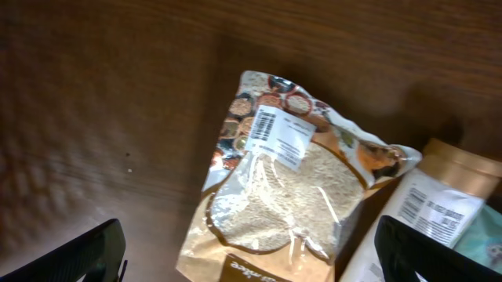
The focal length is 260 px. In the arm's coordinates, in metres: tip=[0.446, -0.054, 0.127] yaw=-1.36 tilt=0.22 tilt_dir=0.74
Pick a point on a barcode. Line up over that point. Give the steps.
Barcode: at (265, 118)
Spot straight below the gripper: (267, 145)
Error right in the picture: about -0.002 m
Error up in the picture: about 0.023 m
Picture right, in the arm's axes = (cos(yaw), sin(yaw)) = (cos(-1.36), sin(-1.36)) = (0.209, -0.978)
Picture up, in the arm's axes = (-sin(yaw), cos(yaw)) = (0.978, 0.209)
Move = error right * picture right + error up * picture up = -0.002 * (0.209, -0.978) + 0.023 * (0.978, 0.209) = (0.022, 0.007) m
Target = tip + move = (0.446, -0.054) + (0.022, 0.007) = (0.468, -0.047) m
Distance to move = sqrt(0.022^2 + 0.007^2) = 0.023 m
Lined up before moving (within 0.02 m)? 0.023 >= 0.02, so no
